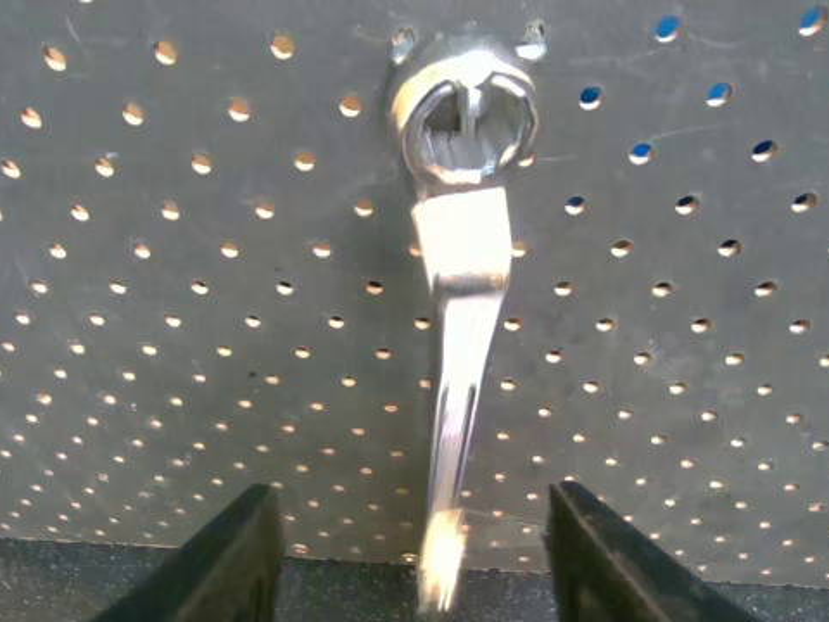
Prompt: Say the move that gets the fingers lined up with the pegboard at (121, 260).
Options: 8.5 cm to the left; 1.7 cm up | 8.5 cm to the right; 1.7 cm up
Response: 8.5 cm to the left; 1.7 cm up

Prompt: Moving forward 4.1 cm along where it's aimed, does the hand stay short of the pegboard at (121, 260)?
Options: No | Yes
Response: Yes

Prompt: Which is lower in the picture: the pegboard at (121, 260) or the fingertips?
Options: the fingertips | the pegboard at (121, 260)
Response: the fingertips

